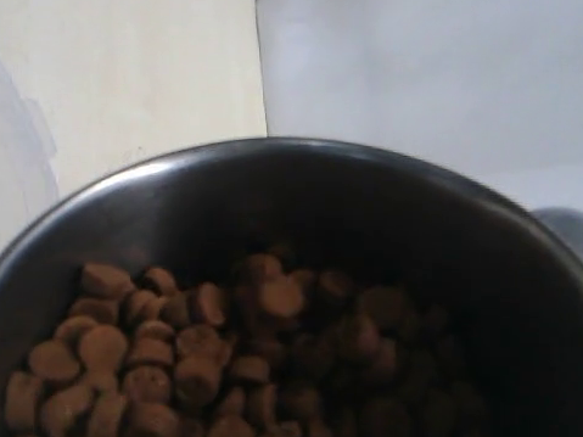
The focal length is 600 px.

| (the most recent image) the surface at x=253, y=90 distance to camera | 53 cm |
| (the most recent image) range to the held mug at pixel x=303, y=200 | 11 cm |
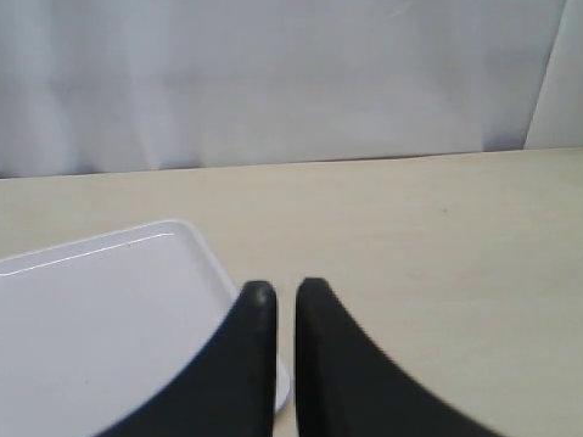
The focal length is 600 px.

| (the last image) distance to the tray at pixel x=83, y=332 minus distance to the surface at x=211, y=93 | -21 cm |
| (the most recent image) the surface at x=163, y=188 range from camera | 66 cm |
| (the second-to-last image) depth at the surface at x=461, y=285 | 11 cm |
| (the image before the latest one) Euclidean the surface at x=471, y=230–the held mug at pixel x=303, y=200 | 3 cm |
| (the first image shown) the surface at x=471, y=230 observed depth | 10 cm |
